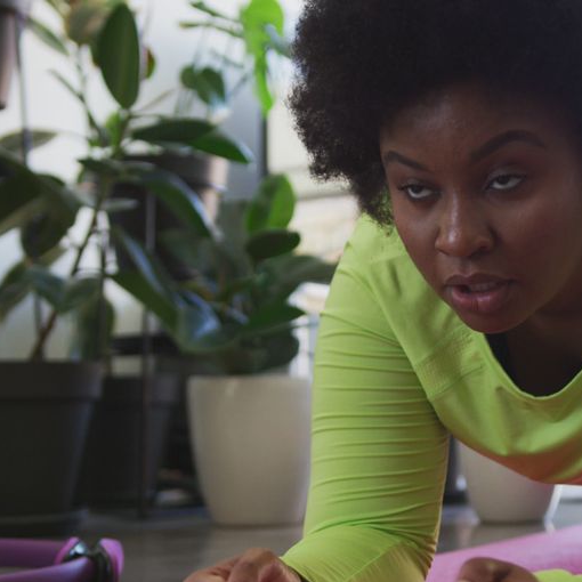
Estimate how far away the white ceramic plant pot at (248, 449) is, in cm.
274.2
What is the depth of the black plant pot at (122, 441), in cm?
314.3
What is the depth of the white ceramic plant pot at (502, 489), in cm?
265.4
